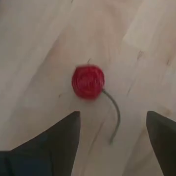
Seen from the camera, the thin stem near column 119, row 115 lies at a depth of 121 millimeters.
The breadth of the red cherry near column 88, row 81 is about 24 millimeters.
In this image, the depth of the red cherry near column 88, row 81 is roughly 111 millimeters.
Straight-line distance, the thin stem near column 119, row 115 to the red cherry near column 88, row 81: 35 millimeters.
